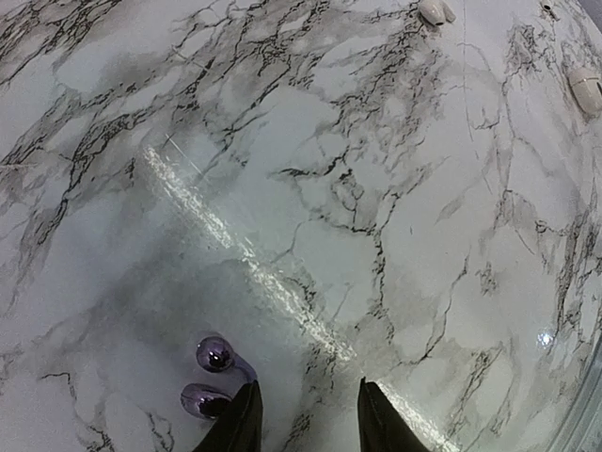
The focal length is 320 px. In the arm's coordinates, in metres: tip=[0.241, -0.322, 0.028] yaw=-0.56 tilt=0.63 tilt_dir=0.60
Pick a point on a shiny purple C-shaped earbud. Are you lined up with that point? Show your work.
Shiny purple C-shaped earbud: at (203, 400)
Where the gripper would land, going straight down: (295, 380)
Offset right in the picture: about -0.035 m
Offset up in the picture: about -0.005 m
Picture right, in the arm's axes = (cos(yaw), sin(yaw)) = (cos(-0.56), sin(-0.56)) = (0.847, -0.531)
Picture up, in the arm's axes = (-sin(yaw), cos(yaw)) = (0.531, 0.847)
Move = offset right * picture right + offset up * picture up = -0.035 * (0.847, -0.531) + (-0.005) * (0.531, 0.847) = (-0.032, 0.014) m
New position = tip + move = (0.241, -0.322) + (-0.032, 0.014) = (0.209, -0.308) m
Distance to move = sqrt((-0.032)^2 + 0.014^2) = 0.035 m
Lined up (within 0.02 m)? 0.035 >= 0.02, so no
